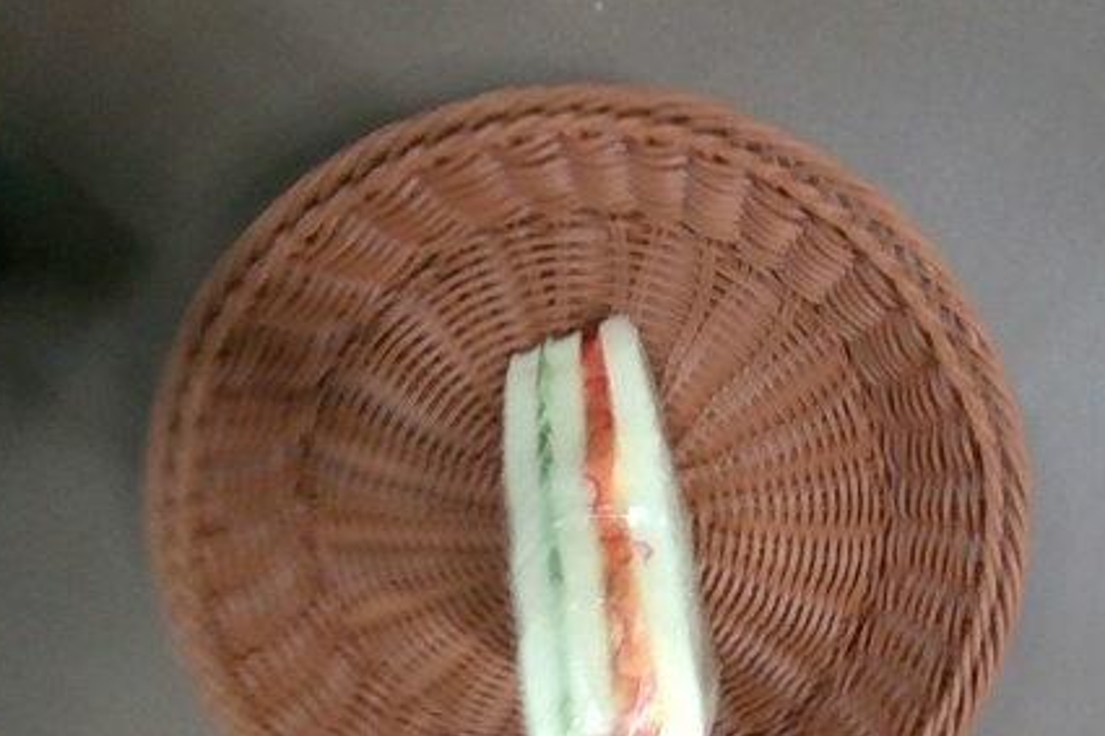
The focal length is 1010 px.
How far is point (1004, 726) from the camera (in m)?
0.415
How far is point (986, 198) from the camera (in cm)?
36.1
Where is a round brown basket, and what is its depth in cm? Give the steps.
Location: (846, 438)
Endpoints: (149, 504), (1025, 504)
Span in pixels = 1025 - 149 = 876 px
Physical span ≈ 29.5 cm
Distance from the camera = focal length * physical span / span in pixels = 1010 * 29.5 / 876 = 34.0 cm
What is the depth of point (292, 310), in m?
0.331
